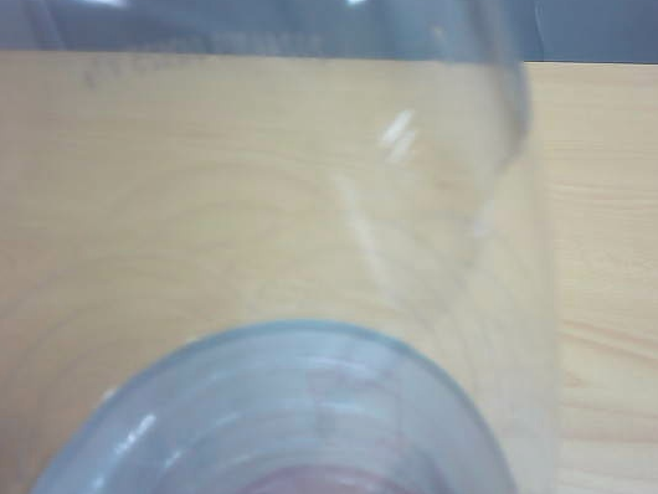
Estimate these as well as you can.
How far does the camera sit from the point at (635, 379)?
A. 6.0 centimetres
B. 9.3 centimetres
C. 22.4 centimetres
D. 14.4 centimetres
C. 22.4 centimetres
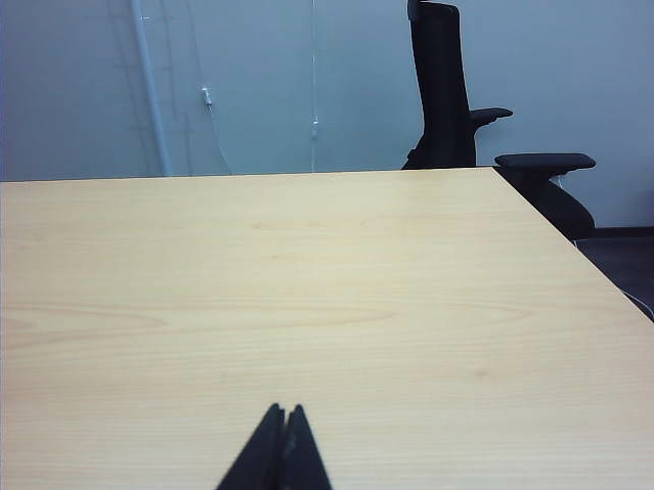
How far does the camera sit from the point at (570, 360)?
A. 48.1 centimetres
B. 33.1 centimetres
B. 33.1 centimetres
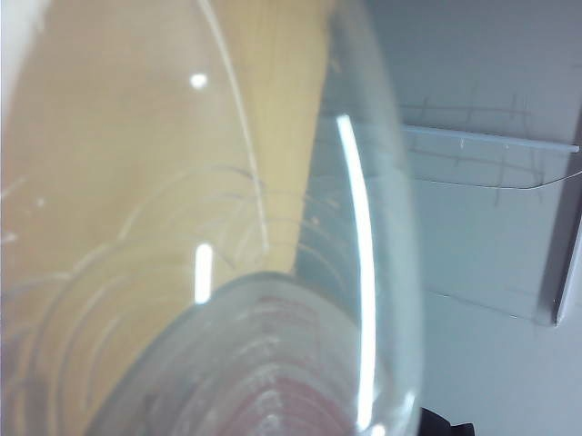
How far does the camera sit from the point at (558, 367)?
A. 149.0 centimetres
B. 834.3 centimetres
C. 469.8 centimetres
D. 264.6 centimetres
A. 149.0 centimetres
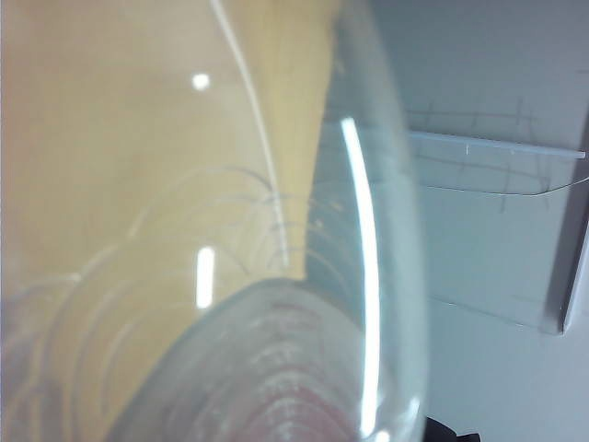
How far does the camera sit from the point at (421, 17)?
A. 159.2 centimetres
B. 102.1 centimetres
A. 159.2 centimetres
